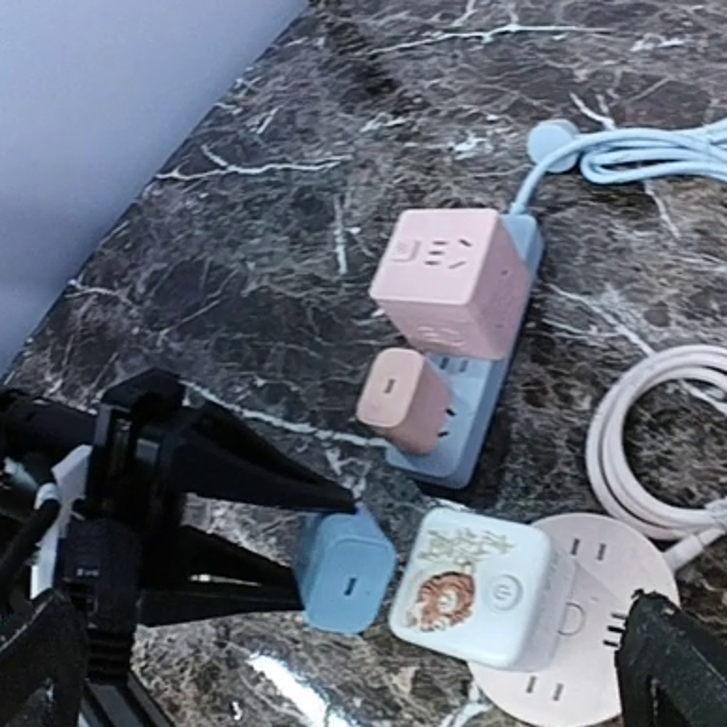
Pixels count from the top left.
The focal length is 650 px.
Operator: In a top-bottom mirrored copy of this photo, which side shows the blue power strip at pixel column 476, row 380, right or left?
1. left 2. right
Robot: 2
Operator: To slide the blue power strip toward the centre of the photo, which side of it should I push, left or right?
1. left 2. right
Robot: 2
